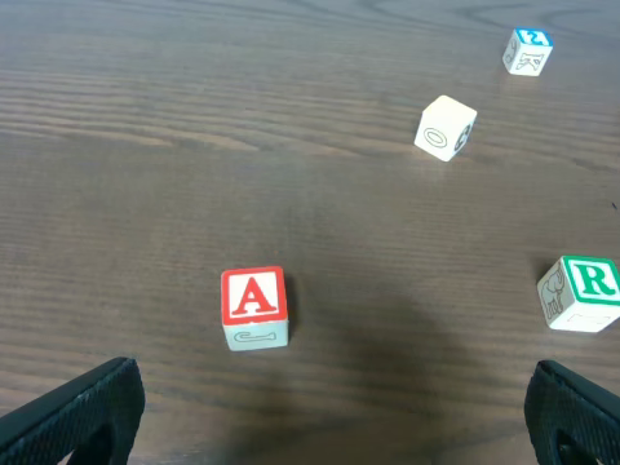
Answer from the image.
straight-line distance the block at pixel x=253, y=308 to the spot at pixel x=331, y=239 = 3.2 inches
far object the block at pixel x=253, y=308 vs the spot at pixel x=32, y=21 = the spot at pixel x=32, y=21
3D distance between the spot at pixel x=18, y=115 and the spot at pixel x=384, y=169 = 10.7 inches
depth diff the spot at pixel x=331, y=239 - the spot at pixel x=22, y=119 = -2.2 inches
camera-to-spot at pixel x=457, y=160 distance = 12.1 inches
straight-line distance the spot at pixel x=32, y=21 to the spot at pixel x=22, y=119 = 5.9 inches
